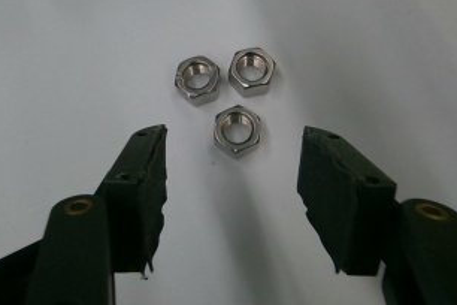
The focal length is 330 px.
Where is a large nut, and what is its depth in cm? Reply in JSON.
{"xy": [197, 65], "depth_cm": 16.5}
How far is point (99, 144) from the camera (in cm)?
16.5
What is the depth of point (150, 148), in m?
0.087
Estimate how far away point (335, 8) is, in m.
0.179
